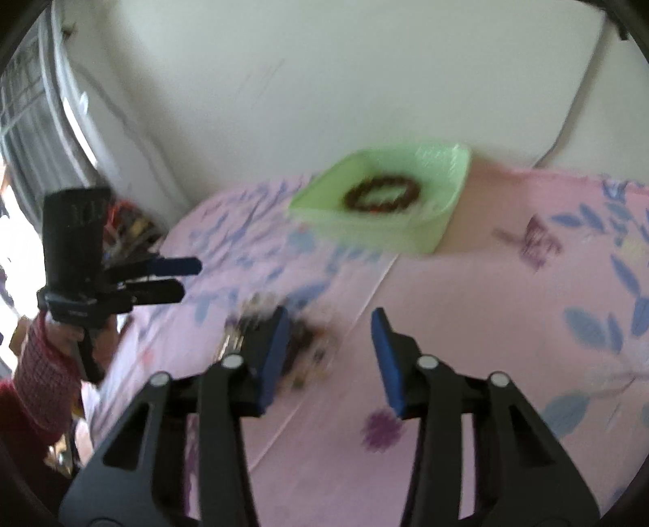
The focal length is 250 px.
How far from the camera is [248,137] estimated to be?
435mm

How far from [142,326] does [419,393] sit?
42.0 cm

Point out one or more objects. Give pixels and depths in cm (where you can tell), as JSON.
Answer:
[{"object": "pink cloth", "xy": [506, 307], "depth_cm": 14.5}, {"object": "bracelet", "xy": [381, 193]}]

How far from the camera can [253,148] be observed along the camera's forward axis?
1.486ft

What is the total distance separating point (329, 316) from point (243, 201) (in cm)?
40.5

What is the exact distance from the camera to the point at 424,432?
49 millimetres

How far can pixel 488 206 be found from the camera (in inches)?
9.01

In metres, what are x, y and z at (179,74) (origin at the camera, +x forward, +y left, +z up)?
(0.364, 0.329, 0.400)

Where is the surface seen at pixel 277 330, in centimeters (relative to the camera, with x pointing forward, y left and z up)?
(9.9, 2.1, -3.0)

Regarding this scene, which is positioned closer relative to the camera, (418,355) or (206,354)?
(418,355)

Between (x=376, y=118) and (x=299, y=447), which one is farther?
(x=376, y=118)

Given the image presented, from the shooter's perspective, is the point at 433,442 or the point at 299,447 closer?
the point at 433,442

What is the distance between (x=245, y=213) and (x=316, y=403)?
386 mm

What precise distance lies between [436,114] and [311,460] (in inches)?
14.17

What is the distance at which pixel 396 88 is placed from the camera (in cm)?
24.9

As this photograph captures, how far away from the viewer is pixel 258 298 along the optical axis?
257 mm

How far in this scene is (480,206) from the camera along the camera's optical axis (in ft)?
0.77

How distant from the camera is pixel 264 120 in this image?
385 mm
